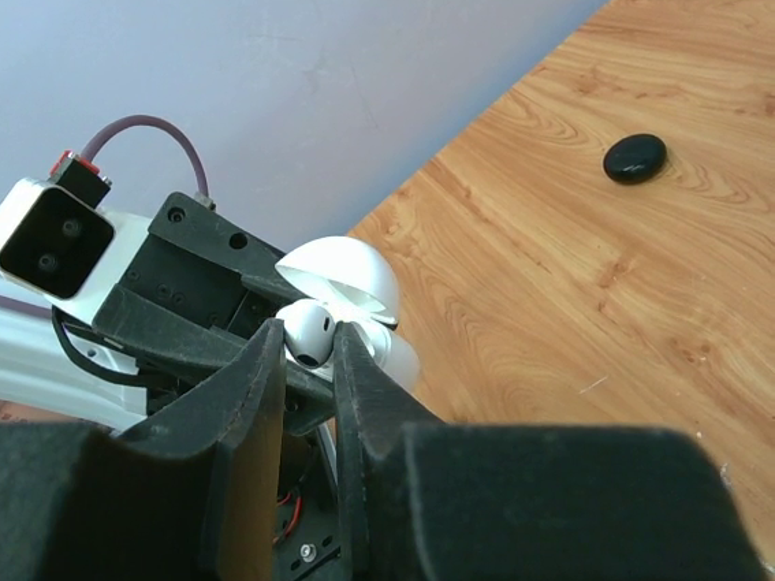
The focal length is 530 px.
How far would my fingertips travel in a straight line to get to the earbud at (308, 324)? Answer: Looks like 0.4 cm.
